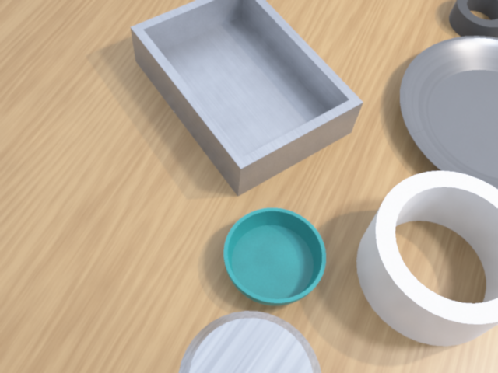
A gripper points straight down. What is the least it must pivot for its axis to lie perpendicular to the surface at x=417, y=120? ~24 deg
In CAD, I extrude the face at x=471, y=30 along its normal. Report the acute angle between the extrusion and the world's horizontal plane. ~0 deg
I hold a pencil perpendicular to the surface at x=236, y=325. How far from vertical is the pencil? ~0 deg
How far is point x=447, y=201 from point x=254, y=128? ~6 inches
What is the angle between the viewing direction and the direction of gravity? ~30 deg
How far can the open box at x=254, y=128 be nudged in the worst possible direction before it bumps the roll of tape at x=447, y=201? ~3 inches
